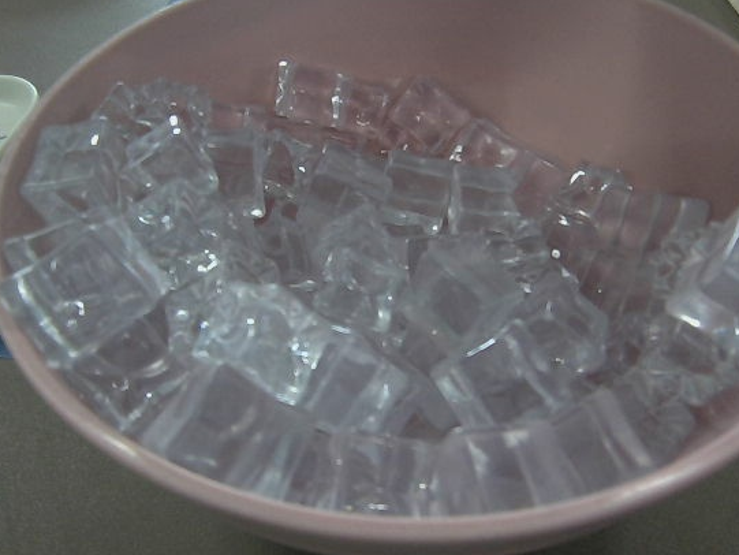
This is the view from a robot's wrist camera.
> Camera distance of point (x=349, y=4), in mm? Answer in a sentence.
Seen from the camera, point (x=349, y=4) lies at a depth of 228 millimetres.
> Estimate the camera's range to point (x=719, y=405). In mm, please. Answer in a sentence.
The z-distance from the camera to point (x=719, y=405) is 134 millimetres.
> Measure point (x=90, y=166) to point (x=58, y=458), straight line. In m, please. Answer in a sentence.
The segment joining point (x=90, y=166) and point (x=58, y=458) has a length of 0.103 metres.
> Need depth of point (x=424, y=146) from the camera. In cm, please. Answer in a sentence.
From the viewpoint of this photo, point (x=424, y=146) is 23.7 centimetres away.
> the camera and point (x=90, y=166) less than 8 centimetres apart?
No
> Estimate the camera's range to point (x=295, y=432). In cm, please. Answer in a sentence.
Point (x=295, y=432) has a depth from the camera of 12.3 centimetres.
